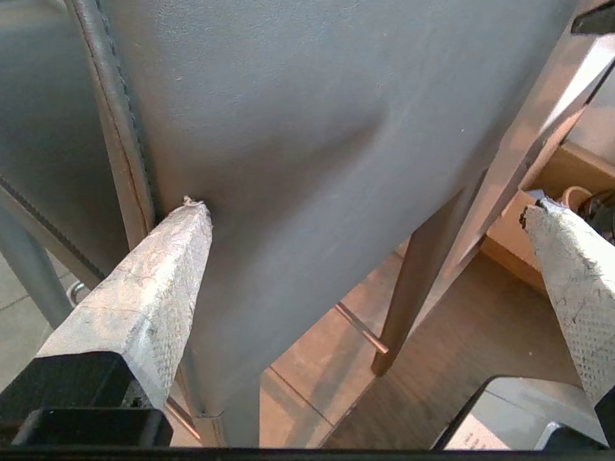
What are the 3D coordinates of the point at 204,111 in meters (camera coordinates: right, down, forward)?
(-0.033, -0.038, 0.137)

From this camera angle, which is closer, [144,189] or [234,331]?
[144,189]

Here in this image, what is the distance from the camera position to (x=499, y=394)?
0.56 meters

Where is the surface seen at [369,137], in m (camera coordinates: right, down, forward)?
(0.033, -0.048, 0.217)

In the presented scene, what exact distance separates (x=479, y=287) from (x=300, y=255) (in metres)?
0.95

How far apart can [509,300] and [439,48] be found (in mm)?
972

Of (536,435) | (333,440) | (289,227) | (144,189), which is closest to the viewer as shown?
(144,189)

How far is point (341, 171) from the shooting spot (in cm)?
21.5

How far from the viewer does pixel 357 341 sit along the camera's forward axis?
90.6cm

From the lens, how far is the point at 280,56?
144 millimetres

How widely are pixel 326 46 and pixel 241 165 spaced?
0.06 metres

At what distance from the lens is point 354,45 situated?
168mm

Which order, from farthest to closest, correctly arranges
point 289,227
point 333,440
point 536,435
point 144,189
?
point 333,440, point 536,435, point 289,227, point 144,189

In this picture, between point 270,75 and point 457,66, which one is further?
point 457,66

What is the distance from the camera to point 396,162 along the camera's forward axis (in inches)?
10.31

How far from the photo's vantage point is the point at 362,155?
22.3 cm

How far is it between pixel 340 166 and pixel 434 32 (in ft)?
0.27

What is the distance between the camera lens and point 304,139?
0.586ft

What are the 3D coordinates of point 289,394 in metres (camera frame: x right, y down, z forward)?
(-0.034, 0.322, 0.813)

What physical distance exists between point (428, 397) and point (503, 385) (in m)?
0.30

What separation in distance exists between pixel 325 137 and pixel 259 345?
145mm

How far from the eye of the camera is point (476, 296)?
1.03 metres

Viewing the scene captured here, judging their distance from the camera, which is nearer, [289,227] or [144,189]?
[144,189]
